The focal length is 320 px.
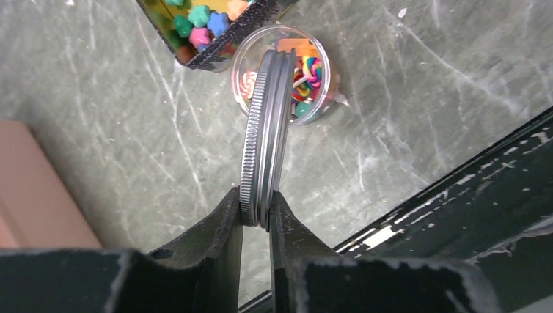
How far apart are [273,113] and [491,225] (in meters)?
0.254

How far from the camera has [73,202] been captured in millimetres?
437

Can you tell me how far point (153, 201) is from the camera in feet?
1.302

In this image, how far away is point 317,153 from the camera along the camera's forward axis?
1.036ft

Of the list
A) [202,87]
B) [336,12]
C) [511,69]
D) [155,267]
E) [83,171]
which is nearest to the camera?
[155,267]

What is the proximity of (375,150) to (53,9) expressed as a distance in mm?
445

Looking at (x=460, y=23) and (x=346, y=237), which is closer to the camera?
(x=460, y=23)

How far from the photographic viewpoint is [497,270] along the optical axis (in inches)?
10.61

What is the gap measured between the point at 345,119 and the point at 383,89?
0.043 m

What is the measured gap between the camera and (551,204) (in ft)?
0.829

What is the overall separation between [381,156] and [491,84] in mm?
104

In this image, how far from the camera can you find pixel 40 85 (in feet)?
1.437

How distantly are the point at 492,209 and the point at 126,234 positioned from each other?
0.419 meters

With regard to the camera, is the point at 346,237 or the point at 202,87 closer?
the point at 346,237

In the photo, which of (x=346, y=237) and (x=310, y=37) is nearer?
(x=310, y=37)

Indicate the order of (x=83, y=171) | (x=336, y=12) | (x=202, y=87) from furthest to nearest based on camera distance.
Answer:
(x=83, y=171) > (x=202, y=87) > (x=336, y=12)

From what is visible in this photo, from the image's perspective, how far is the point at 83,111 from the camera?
41.7 cm

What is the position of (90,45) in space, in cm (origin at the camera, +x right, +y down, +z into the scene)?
(-23.6, -14.1, 39.7)

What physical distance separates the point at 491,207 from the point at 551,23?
14.8cm

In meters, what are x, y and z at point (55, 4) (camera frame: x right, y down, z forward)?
(-0.290, -0.199, 0.408)

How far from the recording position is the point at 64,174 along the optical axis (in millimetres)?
447

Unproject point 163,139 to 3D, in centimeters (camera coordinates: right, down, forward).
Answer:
(-13.5, -2.0, 37.8)

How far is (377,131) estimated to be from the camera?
0.294 m
